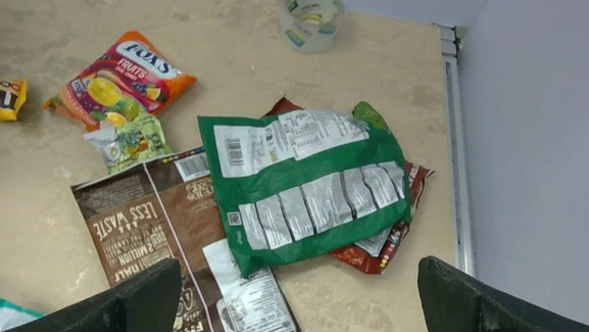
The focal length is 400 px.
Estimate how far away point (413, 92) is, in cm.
59.0
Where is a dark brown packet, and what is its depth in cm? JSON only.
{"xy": [137, 227], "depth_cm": 43.1}
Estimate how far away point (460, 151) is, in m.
0.580
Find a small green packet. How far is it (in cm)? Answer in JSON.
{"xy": [311, 181], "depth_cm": 45.8}
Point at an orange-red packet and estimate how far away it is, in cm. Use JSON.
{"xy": [130, 83], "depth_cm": 49.0}
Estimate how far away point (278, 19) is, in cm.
60.9
